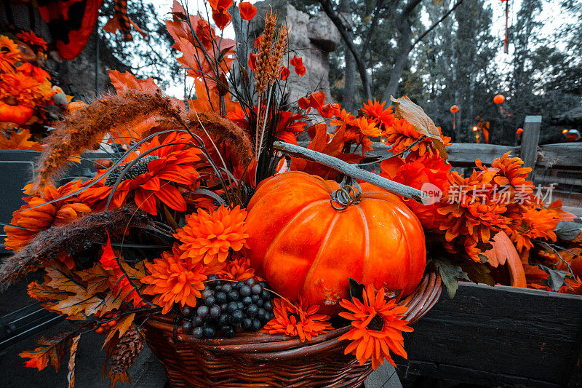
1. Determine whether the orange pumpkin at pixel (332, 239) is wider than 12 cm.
Yes
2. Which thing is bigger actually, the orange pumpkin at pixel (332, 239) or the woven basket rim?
The woven basket rim
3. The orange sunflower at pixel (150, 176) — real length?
19.8 cm
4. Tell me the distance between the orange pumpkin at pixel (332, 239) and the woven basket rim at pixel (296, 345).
17.3 cm
